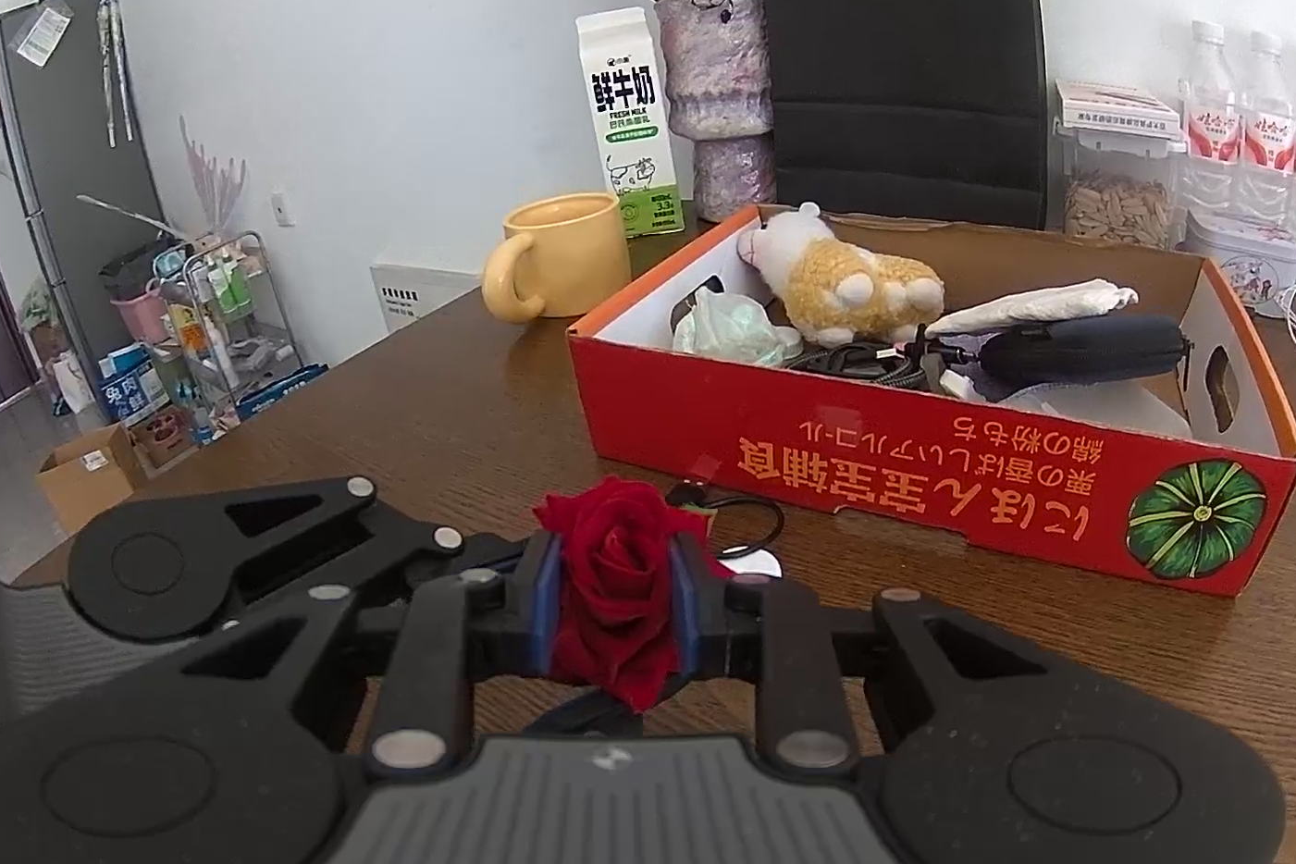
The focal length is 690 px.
Is `depth(the dark pouch) - depth(the plush toy)` negative or positive?
=> Negative.
In an upside-down mirrored copy of this picture, flipped only top to bottom, which half holds the plush toy: right or left?
=> Right.
Measuring how far the dark pouch is from the plush toy, with the tape's end hooked on the dark pouch, which way does the tape run across the photo: right or left?
=> Left.
In a mirrored, selfie-style preview of this shot, which way from the dark pouch is the yellow mug: left or right?
=> Right.
